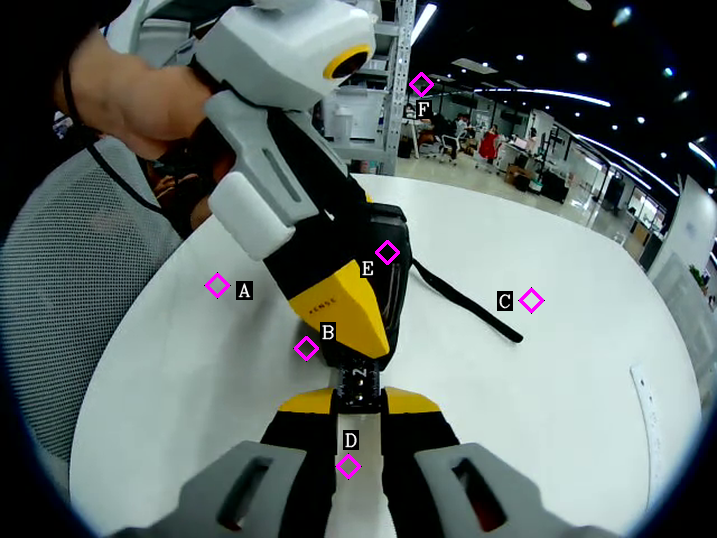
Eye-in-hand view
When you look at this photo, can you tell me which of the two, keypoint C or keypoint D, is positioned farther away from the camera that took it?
My answer is keypoint C.
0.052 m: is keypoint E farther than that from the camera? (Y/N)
Y.
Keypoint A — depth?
Its depth is about 0.195 m.
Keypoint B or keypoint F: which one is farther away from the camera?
It's keypoint F.
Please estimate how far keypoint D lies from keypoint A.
It comes to 0.188 m.
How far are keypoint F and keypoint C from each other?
About 6.020 m apart.
